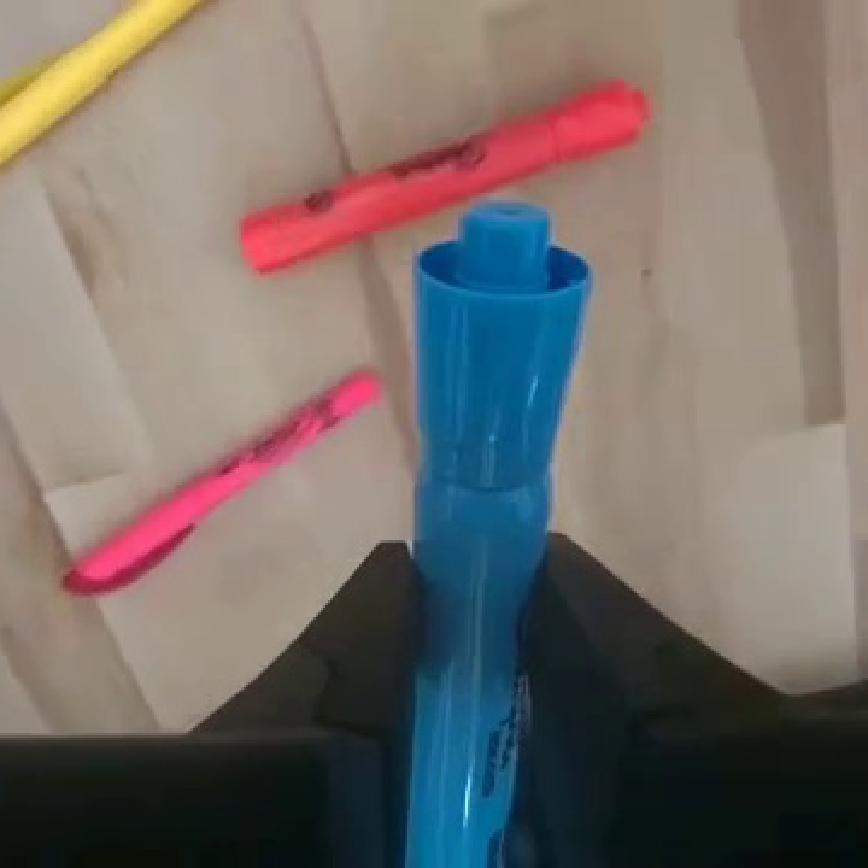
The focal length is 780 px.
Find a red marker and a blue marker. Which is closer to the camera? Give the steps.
Red marker: at (594, 124), depth ≈ 21.5 cm
Blue marker: at (502, 288), depth ≈ 7.7 cm
Comparison: 7.7 < 21.5
Answer: blue marker
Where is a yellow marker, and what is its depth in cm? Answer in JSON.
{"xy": [20, 109], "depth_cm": 22.1}
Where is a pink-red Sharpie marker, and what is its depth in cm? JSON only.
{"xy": [143, 543], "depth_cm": 27.9}
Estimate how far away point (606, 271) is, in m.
0.246
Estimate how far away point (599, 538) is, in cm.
28.4
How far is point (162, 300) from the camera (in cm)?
25.1
